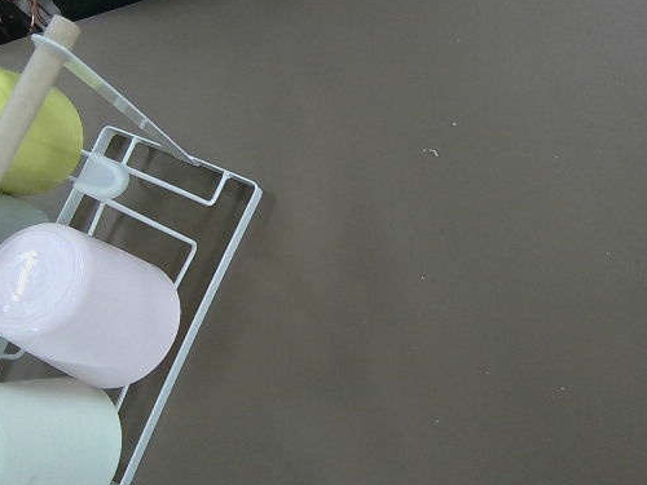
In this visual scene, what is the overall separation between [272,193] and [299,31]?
0.131 metres

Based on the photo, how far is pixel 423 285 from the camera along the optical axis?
414mm

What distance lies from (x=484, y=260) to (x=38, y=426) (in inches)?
11.15

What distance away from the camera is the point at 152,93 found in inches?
18.70

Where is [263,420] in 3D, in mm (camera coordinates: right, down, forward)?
(-41, 121, 412)

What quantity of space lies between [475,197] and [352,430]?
0.180 m

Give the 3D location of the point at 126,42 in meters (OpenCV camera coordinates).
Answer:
(-0.159, -0.162, 0.488)

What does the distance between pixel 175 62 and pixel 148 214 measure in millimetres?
124

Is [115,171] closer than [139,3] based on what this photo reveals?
Yes

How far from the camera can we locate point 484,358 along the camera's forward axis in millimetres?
398

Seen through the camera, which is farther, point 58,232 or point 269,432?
point 269,432

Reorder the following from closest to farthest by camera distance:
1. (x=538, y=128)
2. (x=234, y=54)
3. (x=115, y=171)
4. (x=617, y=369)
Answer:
(x=115, y=171) < (x=617, y=369) < (x=538, y=128) < (x=234, y=54)

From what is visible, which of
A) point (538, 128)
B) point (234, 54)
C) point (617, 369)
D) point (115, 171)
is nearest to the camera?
point (115, 171)

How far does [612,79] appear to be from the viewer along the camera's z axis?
0.422 m

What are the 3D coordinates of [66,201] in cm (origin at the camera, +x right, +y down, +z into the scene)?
(-19.5, -3.2, 46.5)

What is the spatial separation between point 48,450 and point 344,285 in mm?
207

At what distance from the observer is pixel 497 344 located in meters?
0.398

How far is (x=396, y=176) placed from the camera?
432 mm

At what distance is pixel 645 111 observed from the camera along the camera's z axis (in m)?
0.414

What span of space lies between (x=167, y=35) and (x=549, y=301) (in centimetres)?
35.4

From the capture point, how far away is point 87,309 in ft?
0.932

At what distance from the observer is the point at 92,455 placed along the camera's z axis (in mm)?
317

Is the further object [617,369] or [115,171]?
[617,369]
